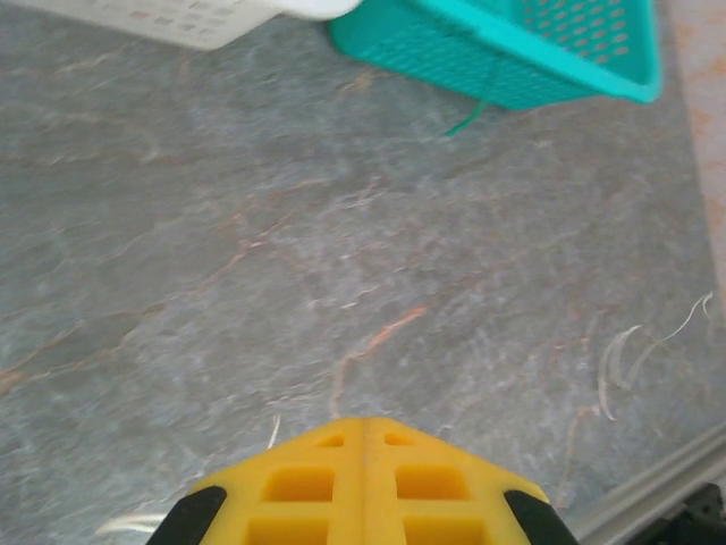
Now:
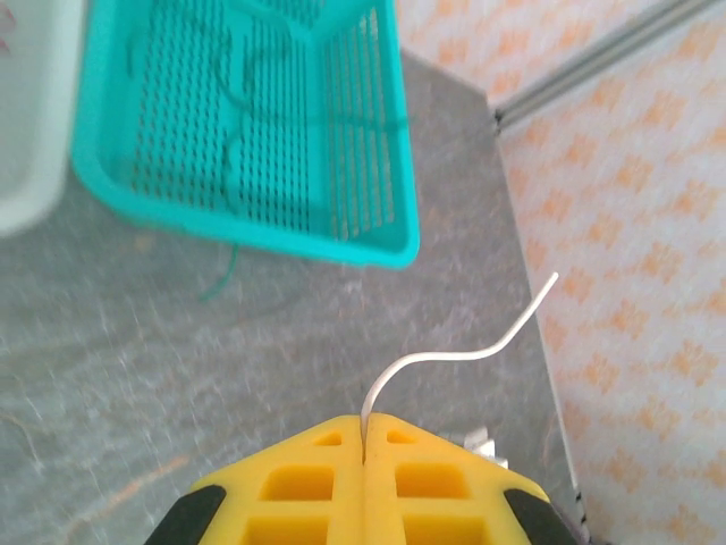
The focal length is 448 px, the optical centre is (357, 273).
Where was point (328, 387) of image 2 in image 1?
[531, 248]
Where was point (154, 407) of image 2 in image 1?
[393, 255]
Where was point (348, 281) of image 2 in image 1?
[540, 137]
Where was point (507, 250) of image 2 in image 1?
[676, 115]
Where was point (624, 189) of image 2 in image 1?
out of view
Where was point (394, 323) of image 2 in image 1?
[581, 186]
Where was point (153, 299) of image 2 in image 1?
[379, 143]
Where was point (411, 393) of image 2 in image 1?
[599, 260]
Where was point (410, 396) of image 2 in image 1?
[598, 264]
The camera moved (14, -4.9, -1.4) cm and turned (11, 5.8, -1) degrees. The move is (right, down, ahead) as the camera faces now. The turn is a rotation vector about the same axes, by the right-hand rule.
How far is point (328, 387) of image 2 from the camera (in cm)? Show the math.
Same point in image 1: (531, 248)
Lens distortion: small
With the camera's turn undone = (531, 248) rotated by (-11, -5.8, 1) degrees = (481, 336)
Disparity in x = 481 − 328 = 153 px
Pixels from centre = 481 − 357 = 124 px
Depth = (focal length × move right − pixels from centre × move ahead) ÷ disparity = (448 × 14 − 124 × (-1.4)) ÷ 153 = (6272 − (-173.6)) ÷ 153 = 6445.6 ÷ 153 = 42.1 cm
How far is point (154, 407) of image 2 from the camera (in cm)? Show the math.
Same point in image 1: (393, 255)
Lens distortion: small
With the camera's turn undone = (393, 255) rotated by (-11, -5.8, 1) degrees = (347, 342)
Disparity in x = 347 − 154 = 193 px
Pixels from centre = 347 − 357 = -10 px
Depth = (focal length × move right − pixels from centre × move ahead) ÷ disparity = (448 × 14 − (-10) × (-1.4)) ÷ 193 = (6272 − 14) ÷ 193 = 6258 ÷ 193 = 32.4 cm
